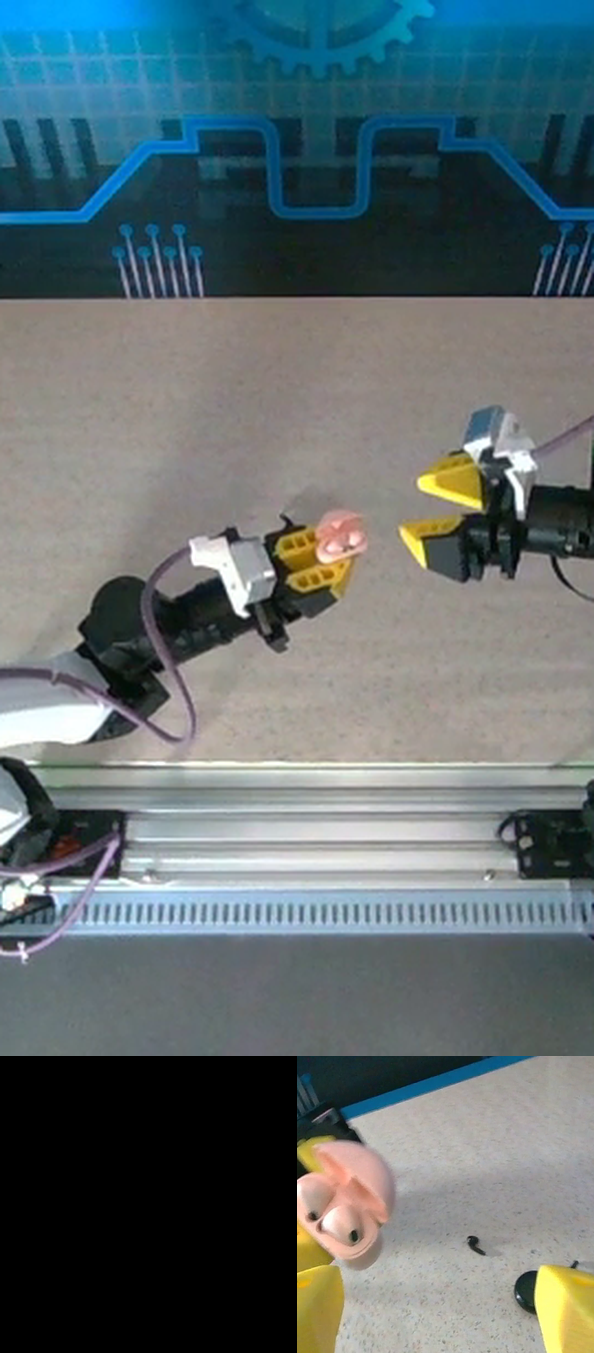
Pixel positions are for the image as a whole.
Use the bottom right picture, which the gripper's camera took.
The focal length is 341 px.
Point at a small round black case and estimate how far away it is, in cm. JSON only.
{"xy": [528, 1292], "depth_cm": 37.5}
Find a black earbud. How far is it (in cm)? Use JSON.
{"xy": [476, 1244], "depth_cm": 45.3}
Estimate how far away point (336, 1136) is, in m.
0.182
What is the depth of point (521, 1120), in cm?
63.9
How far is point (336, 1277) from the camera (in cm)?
8.9
